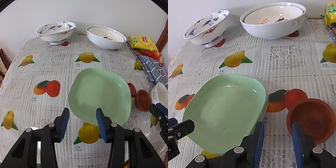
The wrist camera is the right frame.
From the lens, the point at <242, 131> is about 19.7 cm away.
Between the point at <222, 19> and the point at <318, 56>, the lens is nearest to the point at <318, 56>.
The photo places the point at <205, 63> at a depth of 37.8 cm.
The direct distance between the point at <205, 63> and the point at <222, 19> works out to 20.3 cm.
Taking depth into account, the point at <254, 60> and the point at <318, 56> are 15.2 cm apart.
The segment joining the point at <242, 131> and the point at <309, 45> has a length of 25.6 cm.
